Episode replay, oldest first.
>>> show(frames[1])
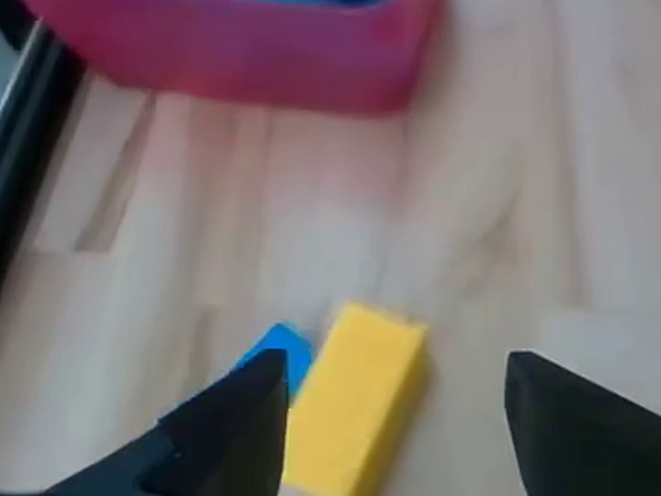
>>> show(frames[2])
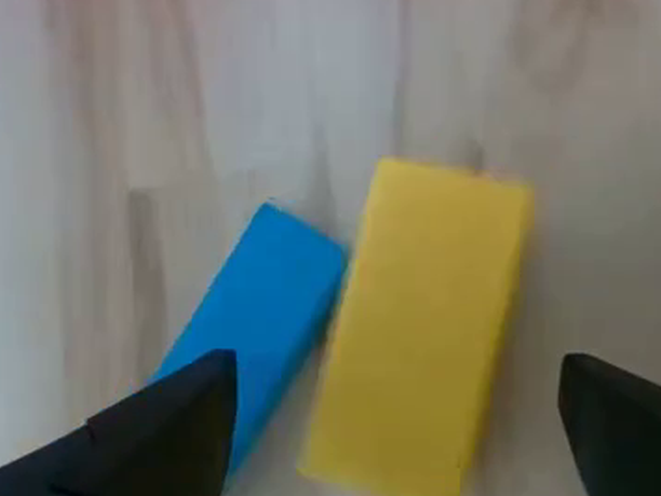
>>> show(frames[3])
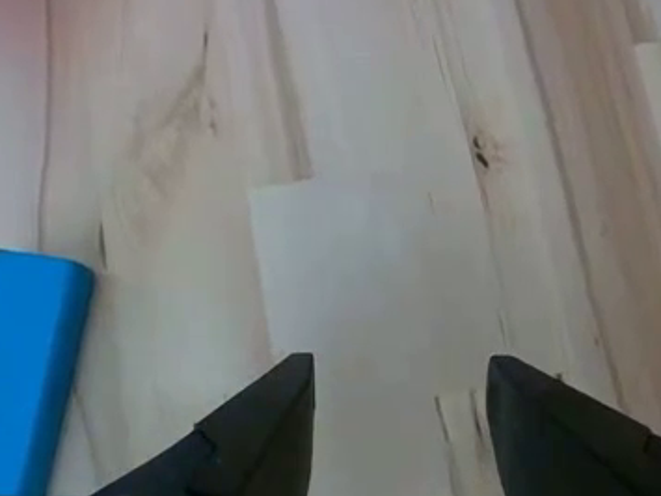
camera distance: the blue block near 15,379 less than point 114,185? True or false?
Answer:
True
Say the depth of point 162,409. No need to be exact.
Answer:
172 millimeters
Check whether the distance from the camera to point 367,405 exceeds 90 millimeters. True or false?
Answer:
True
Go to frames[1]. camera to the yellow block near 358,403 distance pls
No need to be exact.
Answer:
187 millimeters
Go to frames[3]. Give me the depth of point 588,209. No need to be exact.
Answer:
186 millimeters
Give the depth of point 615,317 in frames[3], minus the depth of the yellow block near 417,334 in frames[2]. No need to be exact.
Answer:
70 millimeters
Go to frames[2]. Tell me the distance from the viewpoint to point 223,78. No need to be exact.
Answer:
154 millimeters
